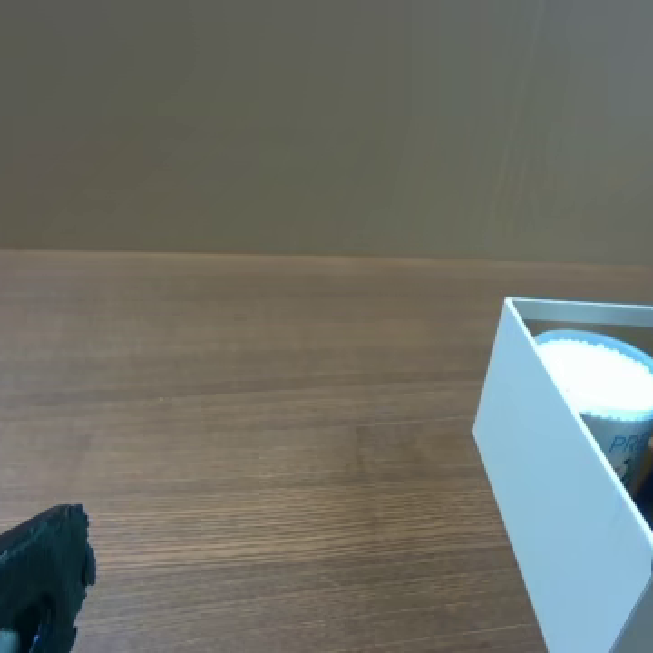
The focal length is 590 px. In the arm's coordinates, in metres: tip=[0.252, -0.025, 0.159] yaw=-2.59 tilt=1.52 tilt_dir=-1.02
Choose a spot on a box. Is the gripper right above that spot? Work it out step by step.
Box: pixel (583, 541)
Going straight down, the gripper lands: below the image
Offset right in the image ≈ 0.097 m
Offset up in the image ≈ 0.101 m
Image right, in the arm's axes = (cos(yaw), sin(yaw)) = (cos(-2.59), sin(-2.59)) = (-0.852, -0.524)
Image up, in the arm's axes = (-sin(yaw), cos(yaw)) = (0.524, -0.852)
Move = offset right × image right + offset up × image up = 0.097 × (-0.852, -0.524) + 0.101 × (0.524, -0.852) = (-0.030, -0.137) m
Target = tip + move = (0.252, -0.025) + (-0.030, -0.137) = (0.222, -0.162) m
Distance to move = √((-0.030)² + (-0.137)²) = 0.140 m
Lined up (within 0.02 m)? 0.140 ≥ 0.02, so no
